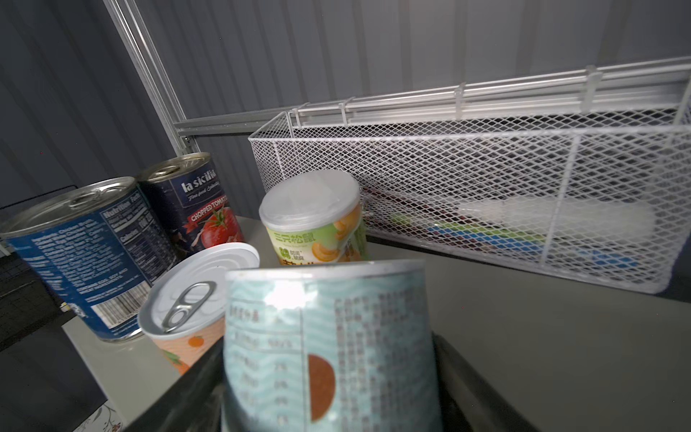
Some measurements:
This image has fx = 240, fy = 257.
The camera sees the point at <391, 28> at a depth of 277 mm.
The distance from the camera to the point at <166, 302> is 152 mm.
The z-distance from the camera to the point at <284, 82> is 399 mm.
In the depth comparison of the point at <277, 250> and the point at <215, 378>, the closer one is the point at <215, 378>.
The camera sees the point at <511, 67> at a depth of 237 mm.
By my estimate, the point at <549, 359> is 136 mm from the camera.
